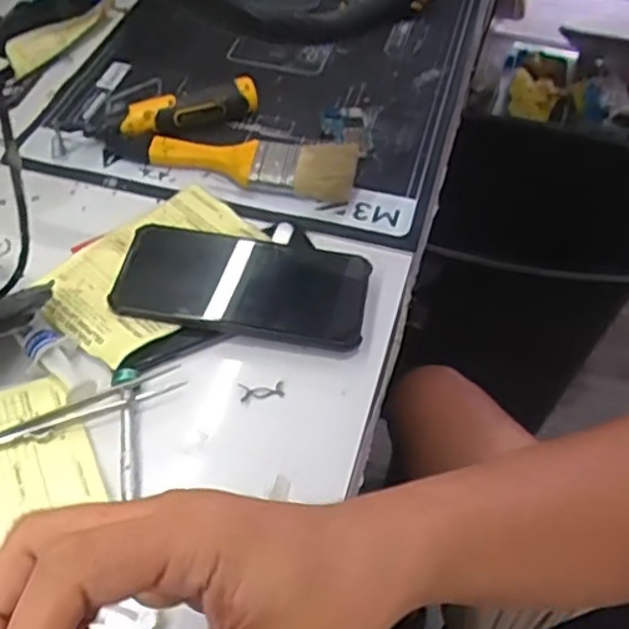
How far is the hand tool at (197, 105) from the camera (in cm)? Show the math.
Opposite edges: (118, 127), (258, 94)
Actual span across the line of sight ≈ 12.1 cm
Apparent span = √((258 − 118)² + (127 − 94)²) = 144 px
Focal length ≈ 720 px
Distance from the camera = focal length × actual span ÷ apparent span = 720 × 12.1 ÷ 144 = 60.5 cm
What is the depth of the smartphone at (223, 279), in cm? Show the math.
Opposite edges: (121, 267), (365, 306)
Actual span across the line of sight ≈ 16.8 cm
Apparent span = √((365 − 121)² + (306 − 267)²) = 247 px
Distance from the camera = focal length × actual span ÷ apparent span = 720 × 16.8 ÷ 247 = 49.0 cm
